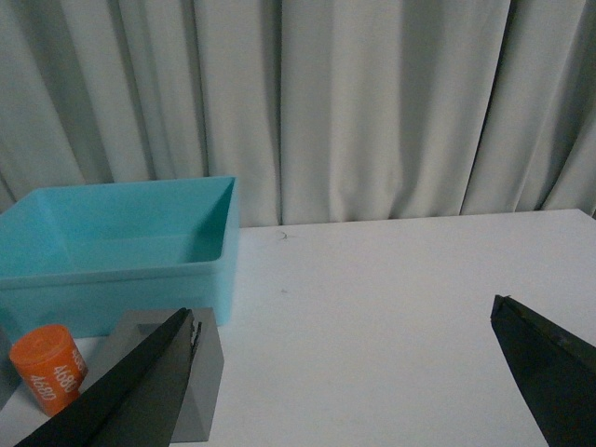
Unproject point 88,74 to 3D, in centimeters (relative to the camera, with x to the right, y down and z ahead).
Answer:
(-28.0, -20.4, 48.9)

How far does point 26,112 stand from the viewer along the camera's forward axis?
0.519 meters

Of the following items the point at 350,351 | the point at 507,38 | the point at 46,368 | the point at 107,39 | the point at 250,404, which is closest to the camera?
the point at 46,368

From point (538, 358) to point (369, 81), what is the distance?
1.717ft

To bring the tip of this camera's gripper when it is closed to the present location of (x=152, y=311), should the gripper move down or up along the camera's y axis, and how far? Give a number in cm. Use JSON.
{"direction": "down", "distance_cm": 6.1}

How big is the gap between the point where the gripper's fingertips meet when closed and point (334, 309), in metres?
0.392

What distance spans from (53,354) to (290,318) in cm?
25.1

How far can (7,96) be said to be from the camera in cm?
50.4

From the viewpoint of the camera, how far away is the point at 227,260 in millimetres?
442

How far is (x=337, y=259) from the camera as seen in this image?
0.575 metres

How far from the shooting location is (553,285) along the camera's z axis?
51.2 cm

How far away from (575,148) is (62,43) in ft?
2.607

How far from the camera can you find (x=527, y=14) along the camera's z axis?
1.595ft

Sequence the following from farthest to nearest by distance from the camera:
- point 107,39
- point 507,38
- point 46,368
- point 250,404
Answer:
point 507,38 > point 107,39 > point 250,404 > point 46,368

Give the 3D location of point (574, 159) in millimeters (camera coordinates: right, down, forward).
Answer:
(465, -115, 619)

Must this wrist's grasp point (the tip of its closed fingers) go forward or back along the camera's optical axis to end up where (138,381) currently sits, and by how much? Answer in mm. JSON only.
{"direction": "back", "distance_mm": 28}

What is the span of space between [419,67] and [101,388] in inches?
22.78

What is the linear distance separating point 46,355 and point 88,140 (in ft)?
1.190

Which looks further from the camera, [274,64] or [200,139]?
[200,139]

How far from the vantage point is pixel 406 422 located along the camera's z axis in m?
0.348

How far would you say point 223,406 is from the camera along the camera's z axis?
367 mm

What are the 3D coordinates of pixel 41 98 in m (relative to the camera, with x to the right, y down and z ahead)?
(-0.358, -0.181, 0.512)

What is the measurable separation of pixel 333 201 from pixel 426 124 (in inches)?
7.58

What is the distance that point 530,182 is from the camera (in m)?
0.657

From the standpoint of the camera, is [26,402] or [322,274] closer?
[26,402]

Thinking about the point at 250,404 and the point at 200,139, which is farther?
the point at 200,139

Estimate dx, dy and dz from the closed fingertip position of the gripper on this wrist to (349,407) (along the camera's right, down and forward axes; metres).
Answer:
(0.043, 0.154, 0.262)
